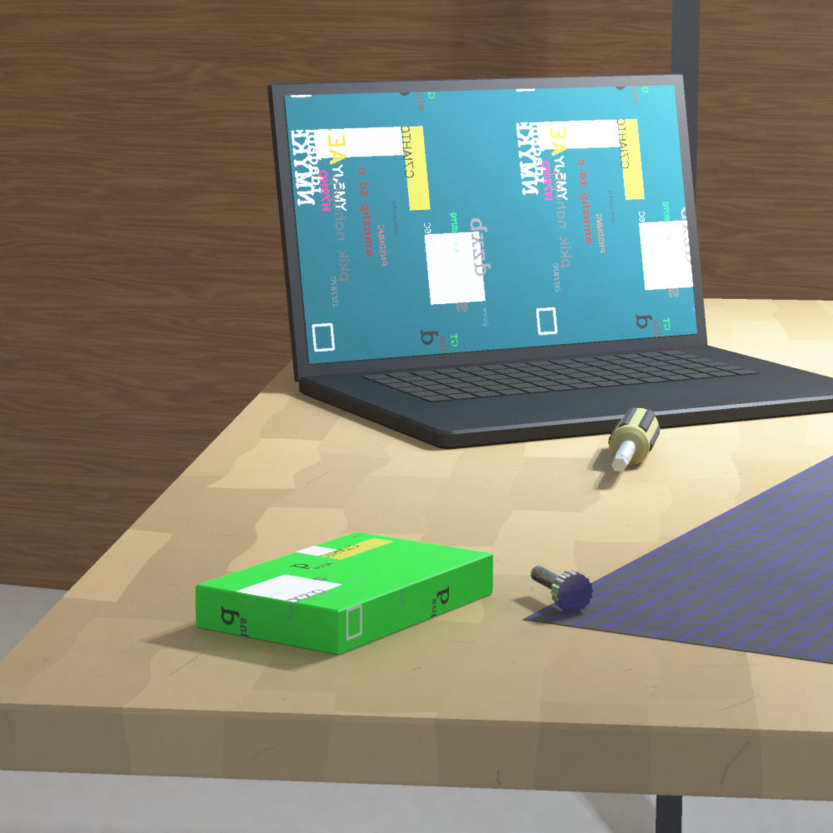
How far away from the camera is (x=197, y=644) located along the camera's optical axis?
113.4cm

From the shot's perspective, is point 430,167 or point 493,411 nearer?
point 493,411

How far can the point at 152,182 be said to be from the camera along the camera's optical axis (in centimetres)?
417.3

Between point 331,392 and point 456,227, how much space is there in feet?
0.612

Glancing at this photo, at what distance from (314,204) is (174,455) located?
98.50 inches

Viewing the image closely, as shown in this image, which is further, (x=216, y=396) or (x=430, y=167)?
(x=216, y=396)

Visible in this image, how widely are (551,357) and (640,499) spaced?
43.1 cm

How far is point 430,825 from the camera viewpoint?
3200 millimetres

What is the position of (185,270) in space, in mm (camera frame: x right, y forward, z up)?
(-388, 4181, 246)

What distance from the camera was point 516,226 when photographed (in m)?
1.849

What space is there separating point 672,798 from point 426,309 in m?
1.313

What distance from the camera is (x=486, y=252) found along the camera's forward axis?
6.028ft

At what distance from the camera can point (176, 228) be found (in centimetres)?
417.3

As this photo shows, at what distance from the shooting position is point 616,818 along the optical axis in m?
3.229

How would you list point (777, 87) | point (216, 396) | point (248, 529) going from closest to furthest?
1. point (248, 529)
2. point (777, 87)
3. point (216, 396)

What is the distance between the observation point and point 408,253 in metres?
1.810

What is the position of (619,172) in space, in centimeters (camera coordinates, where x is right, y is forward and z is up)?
(15.4, 189.0, 18.6)
